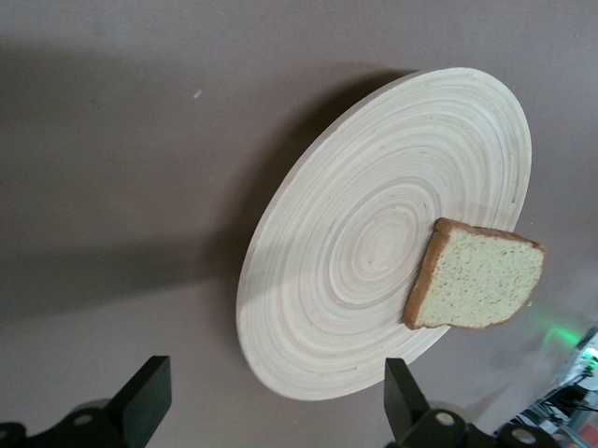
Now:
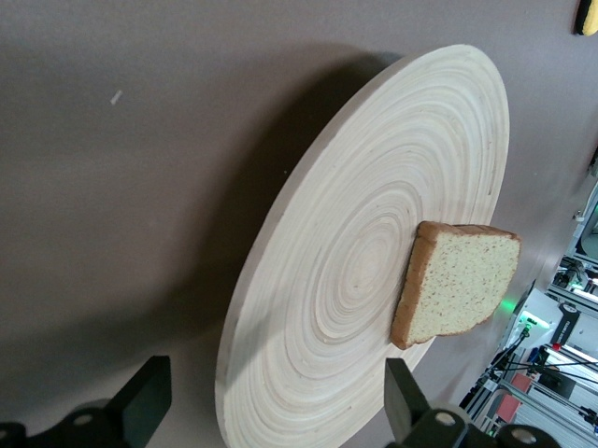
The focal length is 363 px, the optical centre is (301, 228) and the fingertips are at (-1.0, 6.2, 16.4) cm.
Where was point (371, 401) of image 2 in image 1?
[376, 369]
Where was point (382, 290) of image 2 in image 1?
[397, 273]
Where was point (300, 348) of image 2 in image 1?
[312, 300]
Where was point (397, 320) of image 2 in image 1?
[409, 303]
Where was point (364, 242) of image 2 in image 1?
[379, 224]
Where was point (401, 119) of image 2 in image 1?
[410, 124]
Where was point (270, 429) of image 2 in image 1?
[279, 355]
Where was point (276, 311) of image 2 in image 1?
[291, 258]
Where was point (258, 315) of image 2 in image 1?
[274, 254]
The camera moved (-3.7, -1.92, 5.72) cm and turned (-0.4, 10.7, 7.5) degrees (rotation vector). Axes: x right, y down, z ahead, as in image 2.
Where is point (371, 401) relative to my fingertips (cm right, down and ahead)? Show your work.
In image 1: (376, 369)
Lens distortion: small
Corrected for the turn = (376, 369) rotated by (0.4, -10.7, -7.5) degrees = (324, 356)
Disparity in x = 324 − 371 = -47 px
Pixels from centre = 324 − 301 = 23 px
Depth = (focal length × move right − pixels from centre × move ahead) / disparity = (363 × (-3.7) − 23 × 5.72) / (-47) = (-1343.1 − 131.56) / (-47) = -1474.66 / (-47) = 31.4 cm
Right of the camera ≈ 6.0 cm
Down from the camera ≈ 15.1 cm
From the fingertips = (right, down, depth) − fingertips = (6.0, 15.1, 31.4) − (-1.0, 6.2, 16.4) = (7.0, 8.9, 15.0) cm
Between the fingers? no
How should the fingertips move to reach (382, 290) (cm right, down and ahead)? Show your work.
In image 1: (397, 273)
Lens distortion: small
Corrected for the turn = (397, 273) rotated by (0.4, -10.7, -7.5) degrees = (332, 261)
Disparity in x = 332 − 382 = -50 px
Pixels from centre = 332 − 301 = 31 px
Depth = (focal length × move right − pixels from centre × move ahead) / disparity = (363 × (-3.7) − 31 × 5.72) / (-50) = (-1343.1 − 177.32) / (-50) = -1520.42 / (-50) = 30.4 cm
Right of the camera = (x − centre x) × depth / focal length = (382 − 301) × 30.4 / 363 = 6.8 cm
Down from the camera = (y − centre y) × depth / focal length = (290 − 228) × 30.4 / 363 = 5.2 cm
From the fingertips = (right, down, depth) − fingertips = (6.8, 5.2, 30.4) − (-1.0, 6.2, 16.4) = (7.8, -1.0, 14.0) cm
Between the fingers? no
